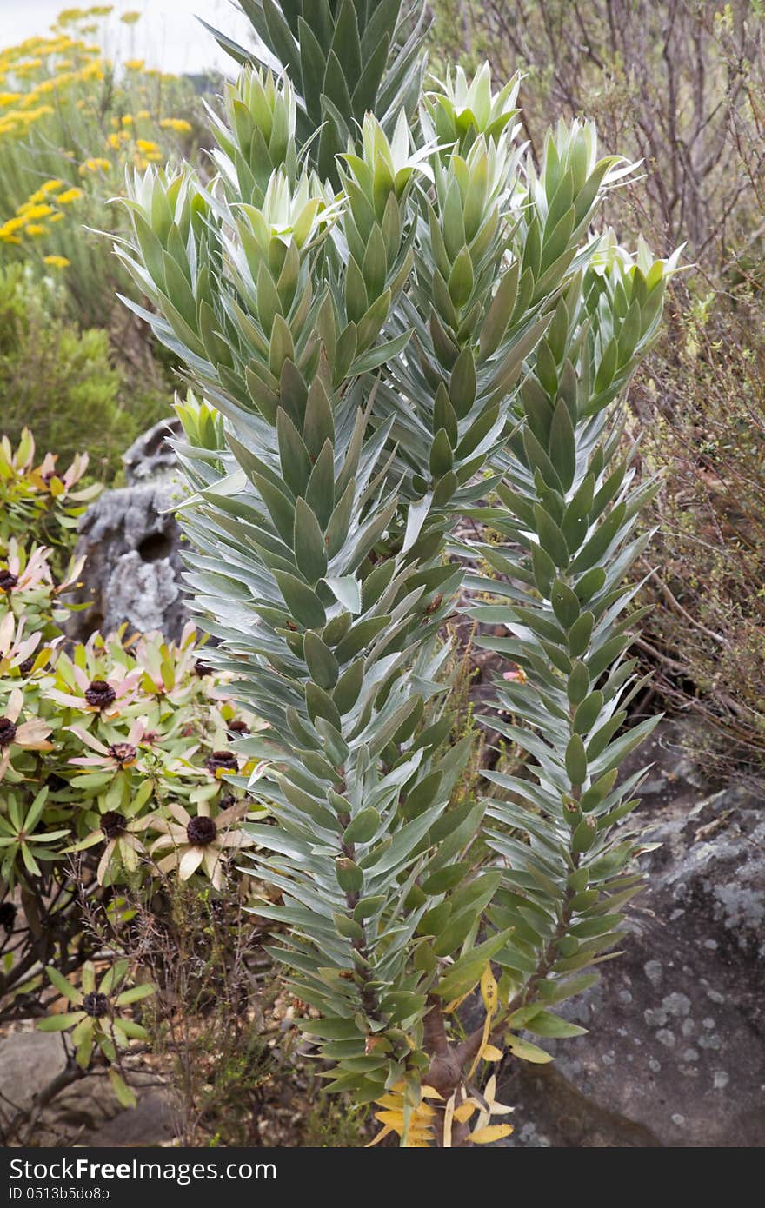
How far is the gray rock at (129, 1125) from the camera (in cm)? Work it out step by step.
Endpoints: (91, 1136), (179, 1135)
True span: about 22.4 cm
Span in pixels = sqrt((179 - 91)^2 + (1136 - 1135)^2) = 88 px
Focal length: about 1000 px
Depth = focal length * true span / span in pixels = 1000 * 22.4 / 88 = 254.5 cm
